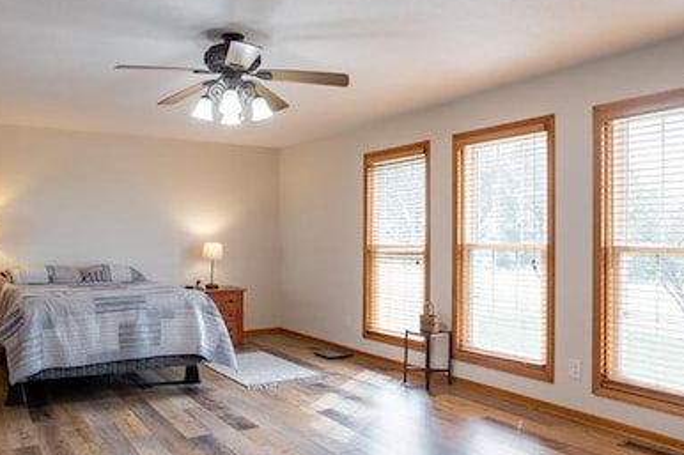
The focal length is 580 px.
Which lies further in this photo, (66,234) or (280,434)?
(66,234)

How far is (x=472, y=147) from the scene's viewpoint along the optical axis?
4.88 m

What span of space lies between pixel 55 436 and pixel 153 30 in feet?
8.11

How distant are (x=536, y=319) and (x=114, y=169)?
447cm

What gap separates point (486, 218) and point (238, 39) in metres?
2.55

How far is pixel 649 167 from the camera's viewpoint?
3749 mm

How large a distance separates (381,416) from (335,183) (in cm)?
305

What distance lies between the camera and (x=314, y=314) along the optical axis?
6740 mm

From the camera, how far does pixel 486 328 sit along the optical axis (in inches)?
188

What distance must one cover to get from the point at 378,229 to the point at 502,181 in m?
1.56

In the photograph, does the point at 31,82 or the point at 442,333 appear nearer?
the point at 31,82

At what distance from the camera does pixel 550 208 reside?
14.0 ft

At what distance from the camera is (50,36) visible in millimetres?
3094

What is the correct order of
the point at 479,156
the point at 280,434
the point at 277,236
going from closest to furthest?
the point at 280,434, the point at 479,156, the point at 277,236

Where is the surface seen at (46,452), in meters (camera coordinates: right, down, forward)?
(-1.66, 1.27, 3.06)

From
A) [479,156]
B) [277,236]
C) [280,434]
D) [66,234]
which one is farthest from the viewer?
[277,236]

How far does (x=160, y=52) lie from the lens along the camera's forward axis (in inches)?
136

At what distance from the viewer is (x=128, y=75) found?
12.8 feet

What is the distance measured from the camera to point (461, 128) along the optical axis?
4.93 metres

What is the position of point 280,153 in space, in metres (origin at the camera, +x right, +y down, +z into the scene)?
(-0.80, -0.95, 7.37)

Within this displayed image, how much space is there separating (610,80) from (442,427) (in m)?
2.46

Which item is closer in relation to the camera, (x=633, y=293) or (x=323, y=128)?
(x=633, y=293)

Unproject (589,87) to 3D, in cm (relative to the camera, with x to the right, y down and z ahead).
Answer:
(160, -92, 405)
